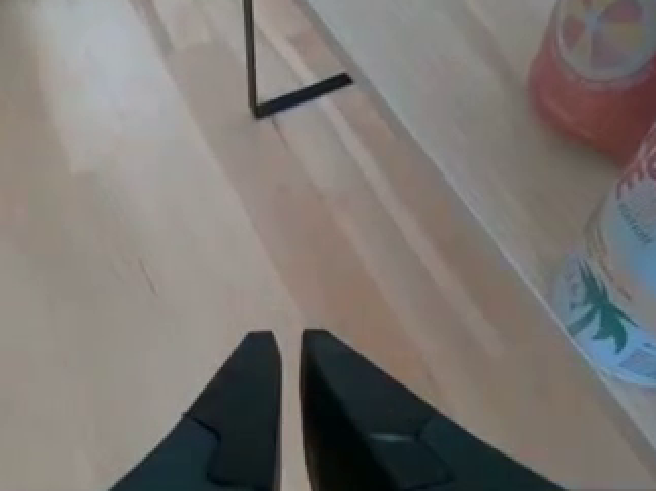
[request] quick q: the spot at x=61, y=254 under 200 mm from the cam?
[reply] no
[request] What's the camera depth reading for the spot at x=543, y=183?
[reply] approx. 265 mm
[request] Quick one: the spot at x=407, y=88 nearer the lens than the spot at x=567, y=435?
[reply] yes
